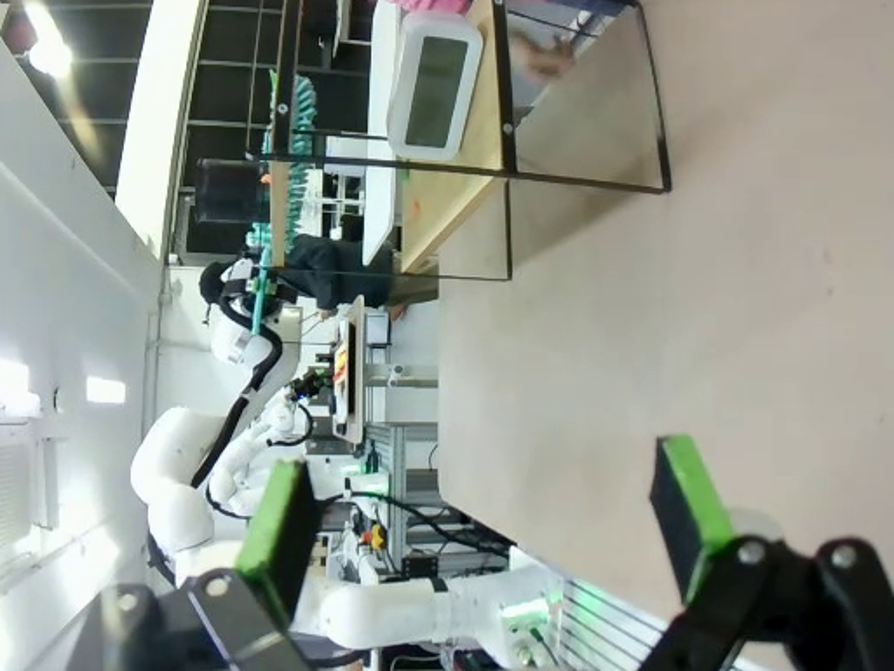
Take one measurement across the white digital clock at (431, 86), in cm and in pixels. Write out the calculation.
Real span ≈ 7.1 cm
Endpoints: (397, 81), (471, 92)
Apparent span = √((471 - 397)² + (92 - 81)²) = 75 px
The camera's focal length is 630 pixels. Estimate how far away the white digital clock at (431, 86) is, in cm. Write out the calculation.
Depth = focal length × real span / apparent span = 630 × 7.1 / 75 = 59.6 cm
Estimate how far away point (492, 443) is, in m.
0.92
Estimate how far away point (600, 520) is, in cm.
59.8
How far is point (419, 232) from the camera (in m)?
0.74
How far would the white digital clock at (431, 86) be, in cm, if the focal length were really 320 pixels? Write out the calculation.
Depth = focal length × real span / apparent span = 320 × 7.1 / 75 = 30.3 cm
